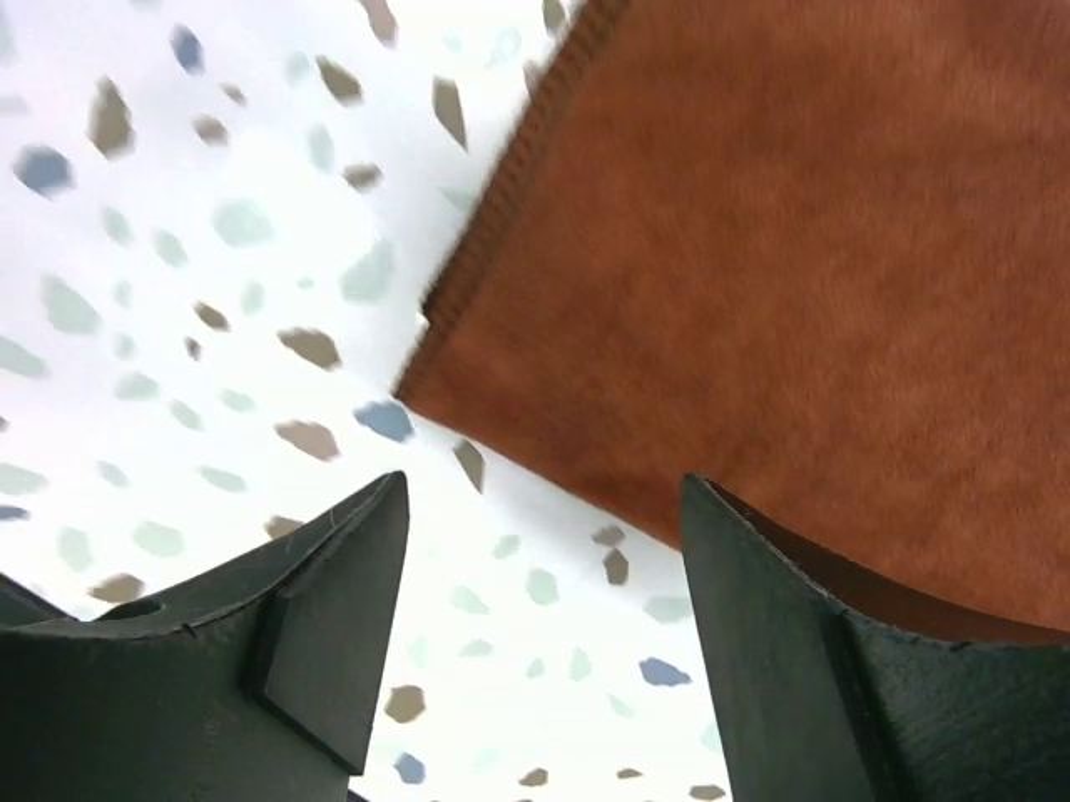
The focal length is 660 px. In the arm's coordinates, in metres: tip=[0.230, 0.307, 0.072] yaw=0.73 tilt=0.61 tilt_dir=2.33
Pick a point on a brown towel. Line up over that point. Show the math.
Brown towel: at (759, 259)
Going straight down, the gripper lands at: (548, 422)
Offset right in the image ≈ 0.060 m
Offset up in the image ≈ 0.049 m
Image right, in the arm's axes = (cos(yaw), sin(yaw)) = (cos(0.73), sin(0.73)) = (0.745, 0.667)
Image up, in the arm's axes = (-sin(yaw), cos(yaw)) = (-0.667, 0.745)
Move = offset right × image right + offset up × image up = 0.060 × (0.745, 0.667) + 0.049 × (-0.667, 0.745) = (0.012, 0.077) m
New position = tip + move = (0.230, 0.307) + (0.012, 0.077) = (0.242, 0.384) m
Length of the move = √(0.012² + 0.077²) = 0.078 m
Lined up before moving (within 0.02 m)? 0.078 ≥ 0.02, so no
